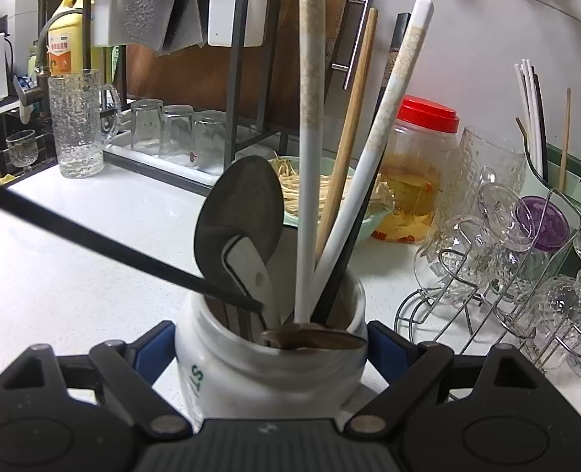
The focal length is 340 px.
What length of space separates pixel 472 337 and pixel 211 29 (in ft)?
1.398

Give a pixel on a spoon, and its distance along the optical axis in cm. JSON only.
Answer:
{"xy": [241, 219], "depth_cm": 10.1}

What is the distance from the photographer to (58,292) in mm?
258

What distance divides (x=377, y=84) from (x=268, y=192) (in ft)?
1.336

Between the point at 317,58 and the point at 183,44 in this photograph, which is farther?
the point at 183,44

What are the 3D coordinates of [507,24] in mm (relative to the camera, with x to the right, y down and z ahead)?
(289, -275, 311)

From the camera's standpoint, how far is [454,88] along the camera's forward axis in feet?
1.275

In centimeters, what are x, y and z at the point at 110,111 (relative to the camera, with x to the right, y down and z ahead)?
(-29.2, -20.7, 47.6)

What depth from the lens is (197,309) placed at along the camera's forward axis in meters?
0.104

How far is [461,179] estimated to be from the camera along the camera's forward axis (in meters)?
0.351

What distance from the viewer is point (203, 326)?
0.100m

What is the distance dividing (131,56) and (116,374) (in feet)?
2.071

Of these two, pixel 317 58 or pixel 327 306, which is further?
pixel 327 306

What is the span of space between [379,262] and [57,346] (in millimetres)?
332

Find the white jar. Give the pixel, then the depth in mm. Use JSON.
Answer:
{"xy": [264, 370], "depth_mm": 93}

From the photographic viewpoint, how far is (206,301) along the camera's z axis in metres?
0.108

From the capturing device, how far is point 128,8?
0.370 meters

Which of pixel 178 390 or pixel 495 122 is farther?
pixel 495 122

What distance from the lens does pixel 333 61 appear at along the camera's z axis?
0.397m
